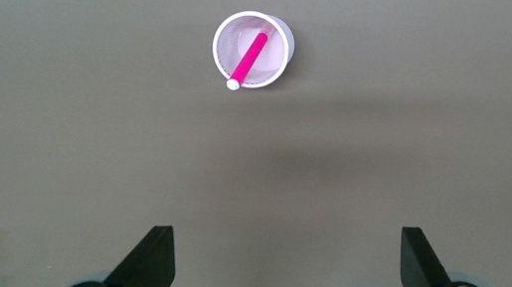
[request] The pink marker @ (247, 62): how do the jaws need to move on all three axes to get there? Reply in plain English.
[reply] 7.1 cm to the left, 7.0 cm up and 31.2 cm forward, relative to the hand.
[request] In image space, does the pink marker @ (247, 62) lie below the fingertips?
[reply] No.
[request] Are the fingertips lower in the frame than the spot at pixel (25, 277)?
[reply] No.
